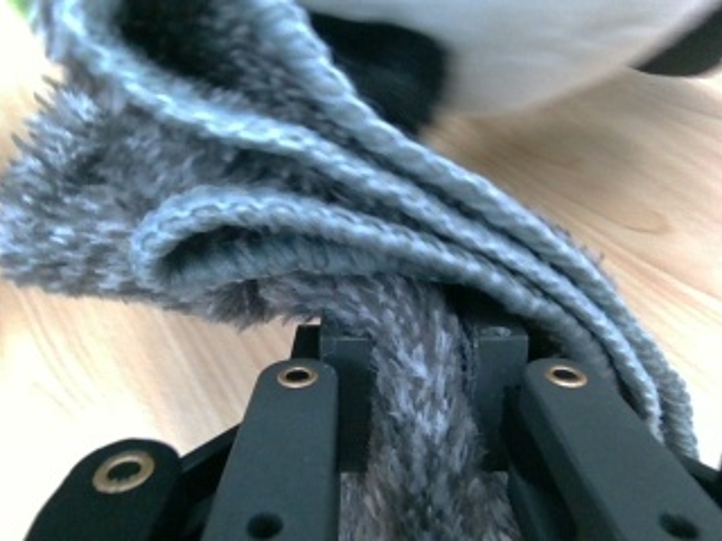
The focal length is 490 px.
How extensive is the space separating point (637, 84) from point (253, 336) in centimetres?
19.7

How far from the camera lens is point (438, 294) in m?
0.082

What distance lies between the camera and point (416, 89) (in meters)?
0.079

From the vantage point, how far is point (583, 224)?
0.184m

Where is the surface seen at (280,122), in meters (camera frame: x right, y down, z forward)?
(-0.012, -0.022, 0.073)

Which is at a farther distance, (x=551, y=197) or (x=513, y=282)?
(x=551, y=197)

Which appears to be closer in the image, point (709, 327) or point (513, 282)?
point (513, 282)

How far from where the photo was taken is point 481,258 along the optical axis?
0.081 m

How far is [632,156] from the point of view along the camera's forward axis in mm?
196

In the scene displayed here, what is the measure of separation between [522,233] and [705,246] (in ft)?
0.434

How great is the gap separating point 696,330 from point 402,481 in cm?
13.3

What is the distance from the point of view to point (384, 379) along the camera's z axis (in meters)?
0.078

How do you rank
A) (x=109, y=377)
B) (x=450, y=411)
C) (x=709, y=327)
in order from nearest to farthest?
1. (x=450, y=411)
2. (x=709, y=327)
3. (x=109, y=377)

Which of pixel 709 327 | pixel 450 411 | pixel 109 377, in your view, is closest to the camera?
pixel 450 411

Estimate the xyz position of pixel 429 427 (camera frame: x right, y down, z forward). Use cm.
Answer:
(1.0, 2.4, 7.4)

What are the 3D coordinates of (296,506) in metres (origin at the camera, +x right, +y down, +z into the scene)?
(-0.006, 0.023, 0.049)

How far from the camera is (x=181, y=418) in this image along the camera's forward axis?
16.9 cm

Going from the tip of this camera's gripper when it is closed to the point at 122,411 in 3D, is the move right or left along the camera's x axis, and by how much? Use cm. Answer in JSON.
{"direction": "left", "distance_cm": 9.4}

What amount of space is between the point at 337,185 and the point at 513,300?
0.035 metres

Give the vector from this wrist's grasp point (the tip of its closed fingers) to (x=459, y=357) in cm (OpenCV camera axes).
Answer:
(0.7, 0.8, -3.3)

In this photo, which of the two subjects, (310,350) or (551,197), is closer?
(310,350)

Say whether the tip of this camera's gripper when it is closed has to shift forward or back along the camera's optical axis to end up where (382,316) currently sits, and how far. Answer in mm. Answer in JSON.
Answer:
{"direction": "back", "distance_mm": 33}

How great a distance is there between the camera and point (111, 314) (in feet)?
0.640

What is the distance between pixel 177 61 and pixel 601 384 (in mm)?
79

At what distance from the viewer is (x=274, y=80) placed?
0.237 feet

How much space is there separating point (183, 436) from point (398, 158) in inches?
5.27

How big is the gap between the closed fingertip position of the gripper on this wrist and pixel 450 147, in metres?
0.121
